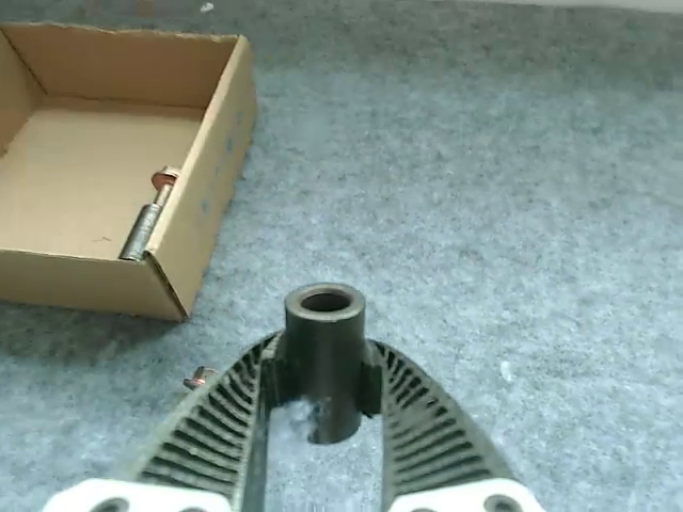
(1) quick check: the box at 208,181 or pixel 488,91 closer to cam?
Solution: box at 208,181
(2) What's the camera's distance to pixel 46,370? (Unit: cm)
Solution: 21.6
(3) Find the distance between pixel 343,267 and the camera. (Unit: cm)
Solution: 24.6
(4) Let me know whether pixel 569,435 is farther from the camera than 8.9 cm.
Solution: yes
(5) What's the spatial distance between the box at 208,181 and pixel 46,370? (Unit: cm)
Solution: 11.2
